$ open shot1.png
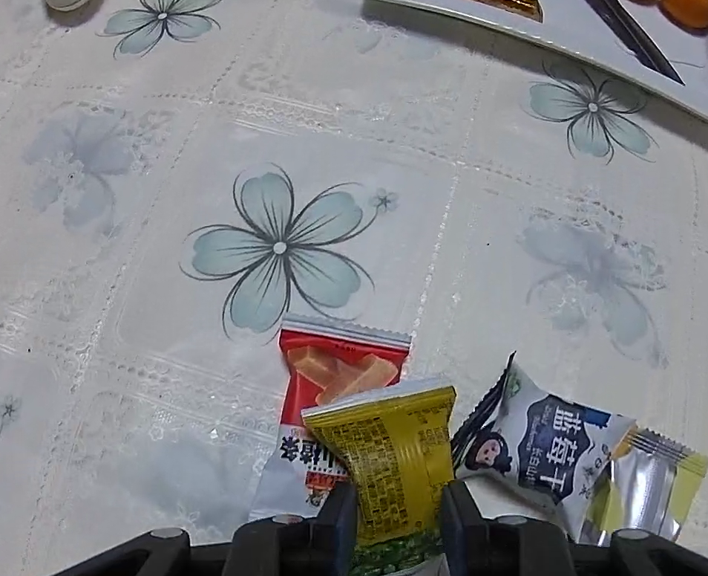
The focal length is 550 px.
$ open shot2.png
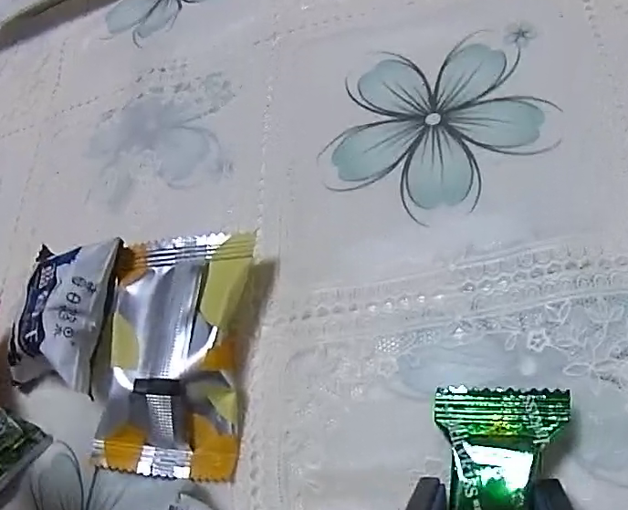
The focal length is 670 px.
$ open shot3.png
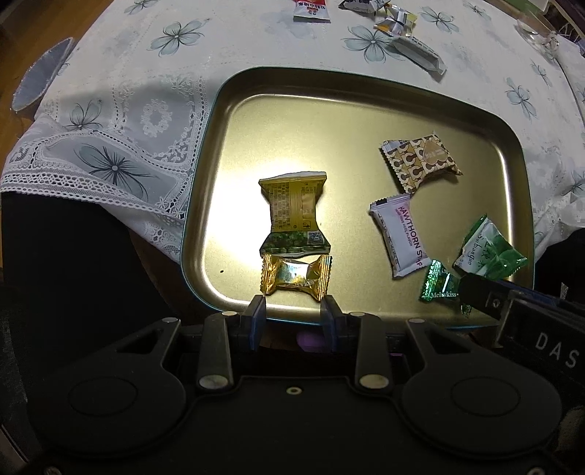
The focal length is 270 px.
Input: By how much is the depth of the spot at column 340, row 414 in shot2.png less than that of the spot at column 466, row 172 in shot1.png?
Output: 6.0 cm
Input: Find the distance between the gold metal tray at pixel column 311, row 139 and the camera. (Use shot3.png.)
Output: 22.9 cm
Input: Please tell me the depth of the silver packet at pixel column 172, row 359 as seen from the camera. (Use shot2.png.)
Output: 20.2 cm
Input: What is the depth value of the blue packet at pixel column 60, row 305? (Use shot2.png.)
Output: 21.1 cm
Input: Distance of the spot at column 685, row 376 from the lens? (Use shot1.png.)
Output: 21.3 cm
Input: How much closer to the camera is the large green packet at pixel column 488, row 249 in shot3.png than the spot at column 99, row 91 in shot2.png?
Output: 12.0 cm
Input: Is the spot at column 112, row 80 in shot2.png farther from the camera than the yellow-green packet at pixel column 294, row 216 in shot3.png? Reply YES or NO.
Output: YES
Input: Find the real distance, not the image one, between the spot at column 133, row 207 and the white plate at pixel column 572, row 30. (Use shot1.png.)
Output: 26.7 cm
